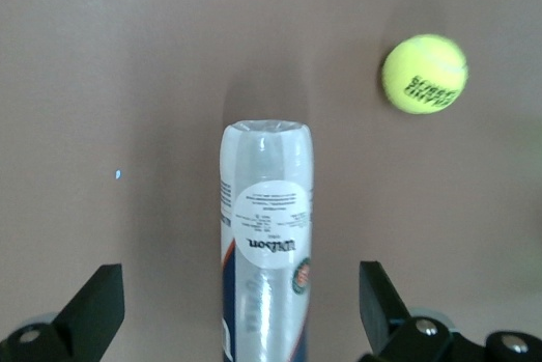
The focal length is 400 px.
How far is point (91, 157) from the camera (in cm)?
32.3
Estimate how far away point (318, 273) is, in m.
0.396
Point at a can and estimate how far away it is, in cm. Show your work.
Pixel: (266, 155)
Opposite edges: (222, 245), (310, 245)
Apparent size = 310 - 222 = 88 px
True size ≈ 6.9 cm
Distance from the camera = focal length * true size / apparent size = 400 * 6.9 / 88 = 31.4 cm
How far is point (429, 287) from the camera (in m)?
0.435
